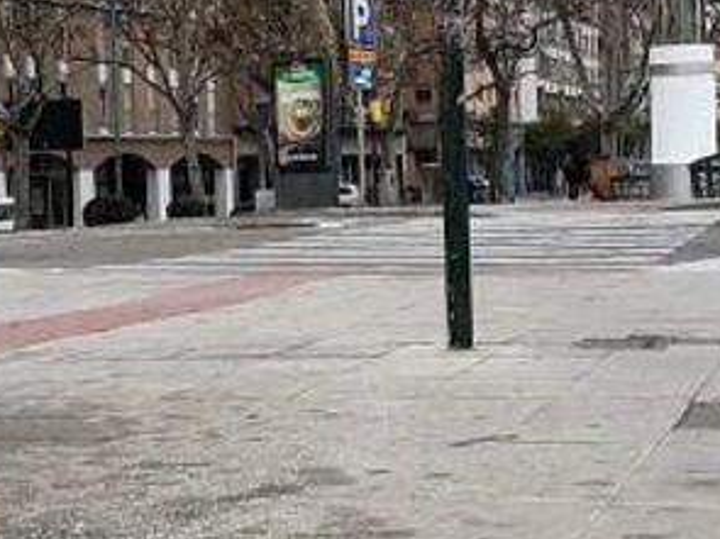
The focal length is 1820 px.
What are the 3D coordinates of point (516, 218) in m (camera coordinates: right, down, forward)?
(2.14, -0.70, 24.92)

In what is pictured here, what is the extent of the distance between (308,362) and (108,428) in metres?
2.26

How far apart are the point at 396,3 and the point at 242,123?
70.8 ft

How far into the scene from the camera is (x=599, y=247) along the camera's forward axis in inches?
737

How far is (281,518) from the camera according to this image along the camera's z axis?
5.62m

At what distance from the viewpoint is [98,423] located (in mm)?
7705

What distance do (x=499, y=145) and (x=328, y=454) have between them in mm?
52483

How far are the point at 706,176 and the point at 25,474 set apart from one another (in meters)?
32.7

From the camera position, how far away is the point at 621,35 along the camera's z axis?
45.2 meters

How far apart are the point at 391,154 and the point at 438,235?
3035cm

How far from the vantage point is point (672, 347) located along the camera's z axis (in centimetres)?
996

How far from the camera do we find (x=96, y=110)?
75.4 m

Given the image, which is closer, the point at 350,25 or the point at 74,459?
the point at 74,459

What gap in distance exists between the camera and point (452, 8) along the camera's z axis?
378 inches

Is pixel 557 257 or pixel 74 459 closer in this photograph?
pixel 74 459

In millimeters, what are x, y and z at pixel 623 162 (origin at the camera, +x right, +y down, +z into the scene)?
(7357, -2992, 50452)

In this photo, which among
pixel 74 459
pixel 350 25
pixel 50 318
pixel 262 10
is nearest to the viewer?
pixel 74 459

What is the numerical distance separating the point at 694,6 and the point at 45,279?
71.9 ft

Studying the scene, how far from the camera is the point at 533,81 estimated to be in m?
65.5

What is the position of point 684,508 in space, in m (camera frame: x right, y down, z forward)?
(0.99, 0.73, 5.56)

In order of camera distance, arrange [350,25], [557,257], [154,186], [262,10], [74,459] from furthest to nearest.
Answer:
[154,186], [262,10], [350,25], [557,257], [74,459]

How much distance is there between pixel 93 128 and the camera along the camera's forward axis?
75372 mm
